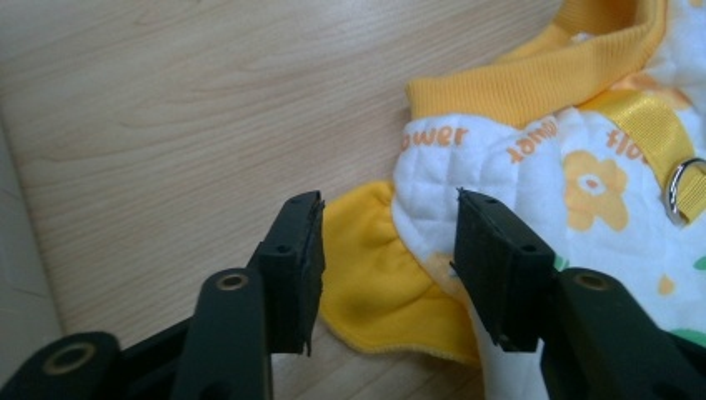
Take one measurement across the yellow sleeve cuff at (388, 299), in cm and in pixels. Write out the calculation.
True size ≈ 5.3 cm
Edge pixels: (326, 204), (423, 352)
Size in the image = √((423 − 326)² + (352 − 204)²) = 177 px
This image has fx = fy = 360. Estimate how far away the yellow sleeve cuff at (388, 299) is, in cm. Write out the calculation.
Distance = focal length × true size ÷ size in the image = 360 × 5.3 ÷ 177 = 10.8 cm
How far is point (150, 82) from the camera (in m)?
0.15
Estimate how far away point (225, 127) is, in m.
0.14
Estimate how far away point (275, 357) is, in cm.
11.0
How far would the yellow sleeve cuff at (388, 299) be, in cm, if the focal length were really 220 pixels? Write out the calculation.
Distance = focal length × true size ÷ size in the image = 220 × 5.3 ÷ 177 = 6.6 cm
